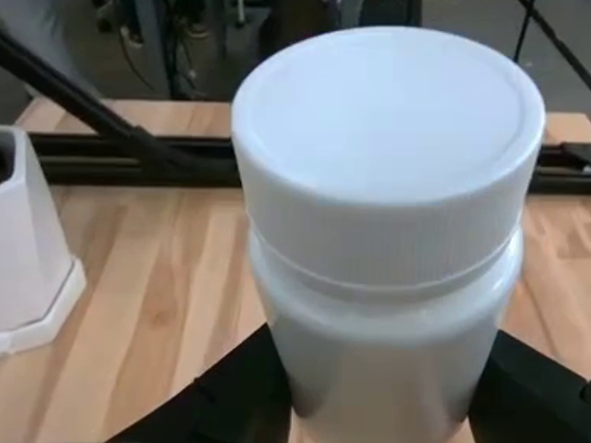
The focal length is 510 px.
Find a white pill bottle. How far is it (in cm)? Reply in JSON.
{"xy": [389, 124], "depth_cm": 5.4}
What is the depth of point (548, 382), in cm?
7.5
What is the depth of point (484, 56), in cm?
6.2
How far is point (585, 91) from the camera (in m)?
2.64
